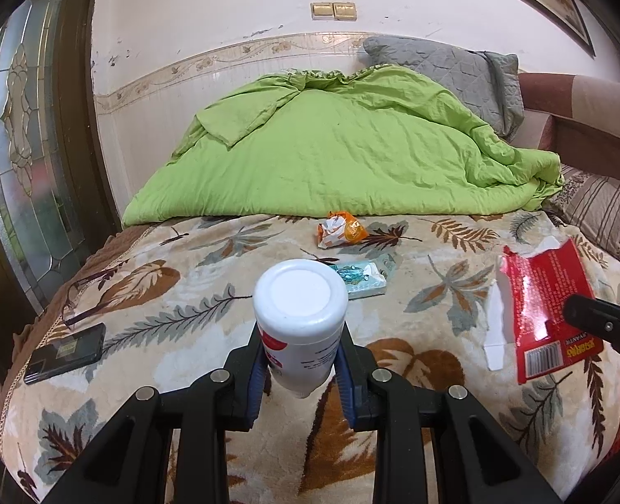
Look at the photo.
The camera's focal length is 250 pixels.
Input: Along the viewing direction, how far away is the point at (470,92) (centimetres)?
Output: 65.8
Input: If I'm looking through this camera, how far away is the point at (213,130) (centimetres)?
Output: 58.6
Input: Quick one: depth of the point at (122,301) (centimetres)?
Output: 30.4
